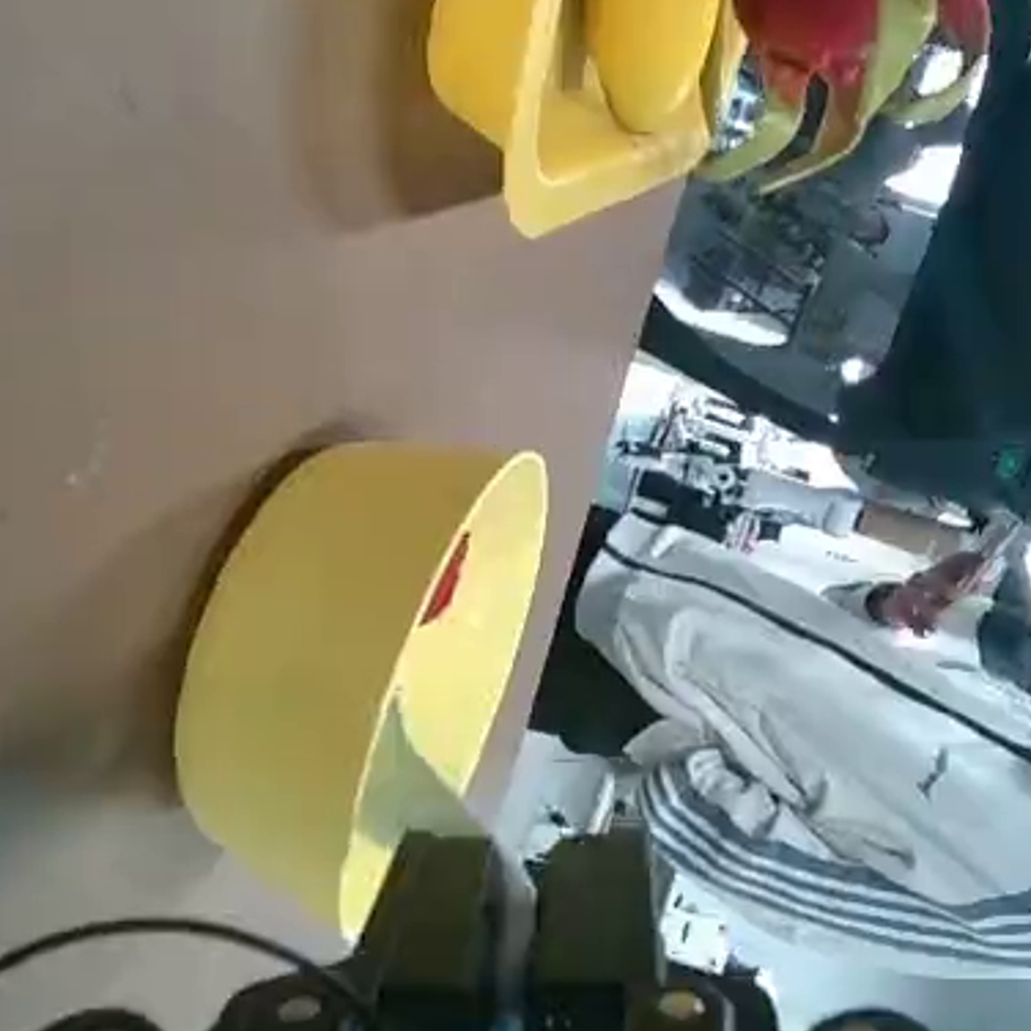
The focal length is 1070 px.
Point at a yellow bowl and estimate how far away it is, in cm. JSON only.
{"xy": [313, 640], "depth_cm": 19.9}
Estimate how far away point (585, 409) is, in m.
0.53
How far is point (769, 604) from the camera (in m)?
1.31
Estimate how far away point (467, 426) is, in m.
0.35
